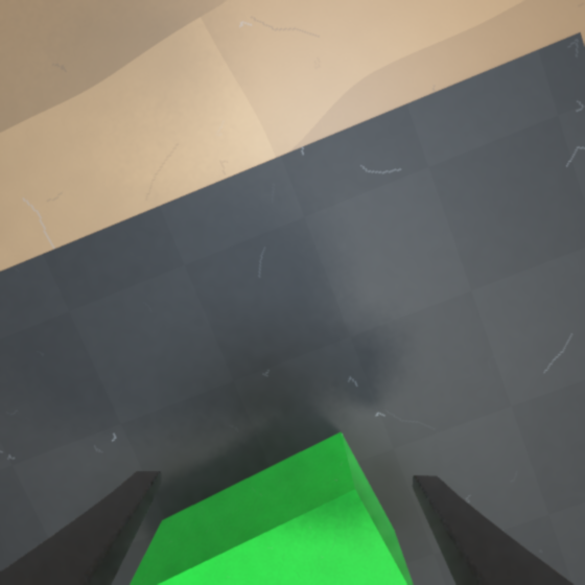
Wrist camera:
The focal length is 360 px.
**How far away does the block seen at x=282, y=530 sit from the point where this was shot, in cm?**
9.4 centimetres.

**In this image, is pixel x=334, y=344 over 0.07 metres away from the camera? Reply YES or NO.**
YES.

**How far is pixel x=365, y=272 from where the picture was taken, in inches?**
4.6 inches.

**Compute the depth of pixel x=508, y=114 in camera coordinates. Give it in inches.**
4.4 inches.

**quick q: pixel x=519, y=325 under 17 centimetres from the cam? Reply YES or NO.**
YES.

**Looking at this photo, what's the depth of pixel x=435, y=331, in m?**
0.118 metres.

